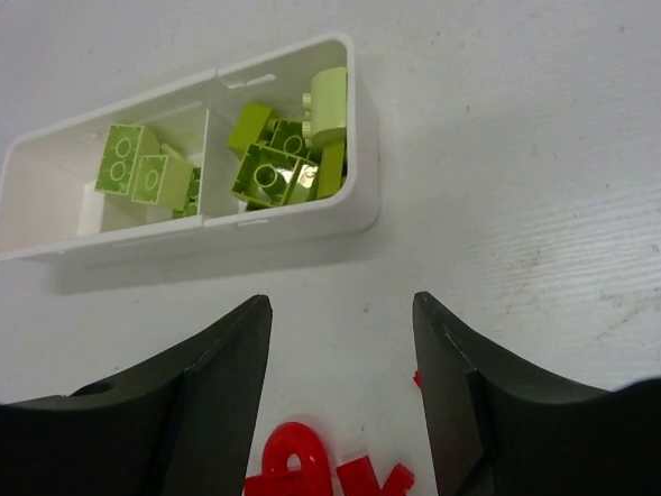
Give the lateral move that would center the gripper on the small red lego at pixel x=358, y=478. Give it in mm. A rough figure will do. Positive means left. -6
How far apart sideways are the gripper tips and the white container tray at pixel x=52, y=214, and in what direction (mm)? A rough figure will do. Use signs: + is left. +237
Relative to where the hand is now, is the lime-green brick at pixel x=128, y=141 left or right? left
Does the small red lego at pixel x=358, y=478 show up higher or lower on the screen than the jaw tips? lower
